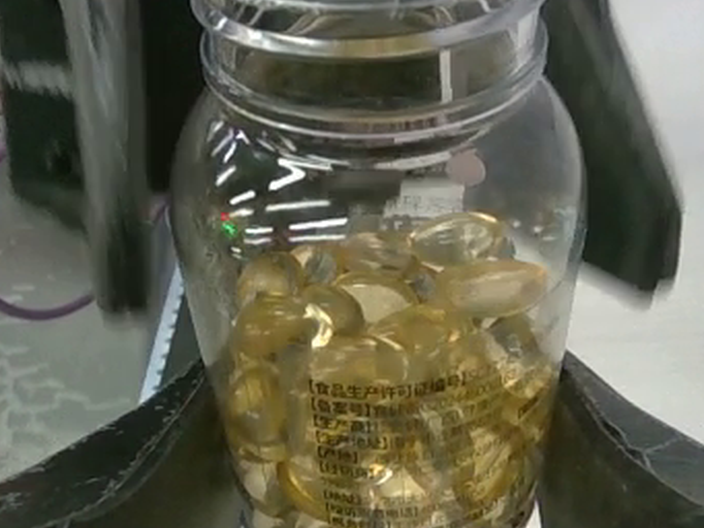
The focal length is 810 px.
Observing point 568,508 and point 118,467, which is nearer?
point 118,467

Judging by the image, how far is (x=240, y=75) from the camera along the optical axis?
7.7cm

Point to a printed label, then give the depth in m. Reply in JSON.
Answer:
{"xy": [387, 493], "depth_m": 0.104}

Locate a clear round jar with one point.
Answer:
(372, 180)

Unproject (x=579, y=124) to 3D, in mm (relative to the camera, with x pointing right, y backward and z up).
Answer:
(33, -115, 20)

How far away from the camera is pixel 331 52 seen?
0.076 m

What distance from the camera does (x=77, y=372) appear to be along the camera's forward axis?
1.759 ft

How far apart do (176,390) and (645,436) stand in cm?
6.4

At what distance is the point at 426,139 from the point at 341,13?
0.016 meters

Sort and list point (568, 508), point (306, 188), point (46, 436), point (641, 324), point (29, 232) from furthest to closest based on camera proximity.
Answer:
point (29, 232), point (46, 436), point (641, 324), point (568, 508), point (306, 188)

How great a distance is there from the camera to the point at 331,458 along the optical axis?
0.334 ft

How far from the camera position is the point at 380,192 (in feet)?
0.284

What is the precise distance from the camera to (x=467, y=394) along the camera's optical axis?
0.317ft

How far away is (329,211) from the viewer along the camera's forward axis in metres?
0.088

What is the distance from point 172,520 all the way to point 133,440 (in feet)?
0.035

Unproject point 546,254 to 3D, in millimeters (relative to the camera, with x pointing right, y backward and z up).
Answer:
(23, -93, 1)

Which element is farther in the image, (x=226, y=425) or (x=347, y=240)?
(x=226, y=425)

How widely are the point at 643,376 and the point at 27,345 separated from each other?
407 millimetres

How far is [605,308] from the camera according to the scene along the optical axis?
42.5 centimetres
